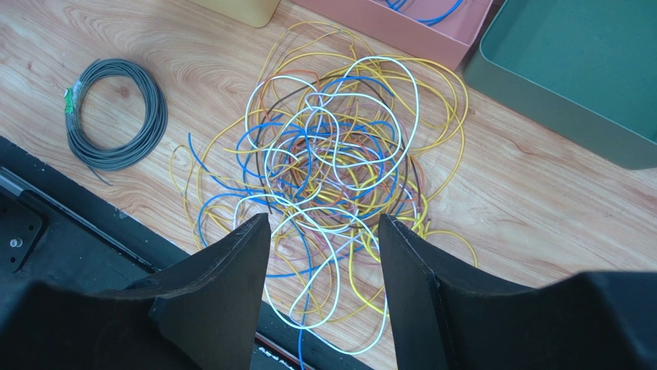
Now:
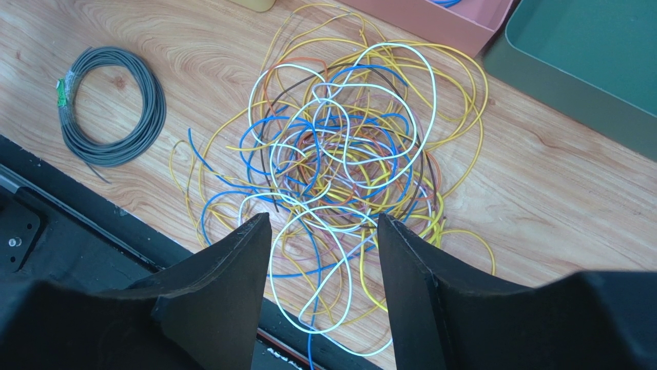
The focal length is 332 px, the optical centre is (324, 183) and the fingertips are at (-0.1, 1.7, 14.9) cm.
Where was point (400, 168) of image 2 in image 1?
[386, 172]
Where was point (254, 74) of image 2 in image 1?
[251, 85]
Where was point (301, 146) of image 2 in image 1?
[294, 151]
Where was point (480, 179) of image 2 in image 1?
[462, 183]
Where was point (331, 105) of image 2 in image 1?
[323, 113]
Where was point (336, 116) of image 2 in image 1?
[327, 124]
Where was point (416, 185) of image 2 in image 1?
[401, 187]
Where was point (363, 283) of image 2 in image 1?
[352, 283]
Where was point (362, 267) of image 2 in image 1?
[350, 267]
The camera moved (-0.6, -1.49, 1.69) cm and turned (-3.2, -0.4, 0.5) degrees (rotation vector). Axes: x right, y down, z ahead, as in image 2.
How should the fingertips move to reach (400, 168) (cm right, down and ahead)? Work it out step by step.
Same point in image 1: (386, 172)
Lens distortion: small
Corrected for the turn = (386, 172) rotated by (3.2, 0.4, -0.5) degrees = (388, 153)
Disparity in y = 153 − 168 = -15 px
Pixels from centre = 153 − 183 = -30 px
Depth = (focal length × move down − pixels from centre × move ahead) ÷ disparity = (332 × (-1.49) − (-30) × 1.69) ÷ (-15) = (-494.68 − (-50.7)) ÷ (-15) = -443.98 ÷ (-15) = 29.6 cm
Right of the camera = (x − centre x) × depth ÷ focal length = (400 − 324) × 29.6 ÷ 332 = 6.8 cm
Down from the camera = (y − centre y) × depth ÷ focal length = (168 − 183) × 29.6 ÷ 332 = -1.3 cm
Offset = (right, down, depth) − fingertips = (6.8, -1.3, 29.6) − (-0.1, 1.7, 14.9) = (6.9, -3.0, 14.7) cm
Between the fingers? no
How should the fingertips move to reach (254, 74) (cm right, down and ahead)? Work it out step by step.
Same point in image 1: (251, 85)
Lens distortion: small
Corrected for the turn = (251, 85) rotated by (3.2, 0.4, -0.5) degrees = (251, 65)
Disparity in y = 65 − 74 = -9 px, too small to triangulate
Estimated depth ≈ 32.6 cm
Right of the camera = (x − centre x) × depth ÷ focal length = (254 − 324) × 32.6 ÷ 332 = -6.9 cm
Down from the camera = (y − centre y) × depth ÷ focal length = (74 − 183) × 32.6 ÷ 332 = -10.7 cm
Offset = (right, down, depth) − fingertips = (-6.9, -10.7, 32.6) − (-0.1, 1.7, 14.9) = (-6.8, -12.4, 17.7) cm
Between the fingers? no
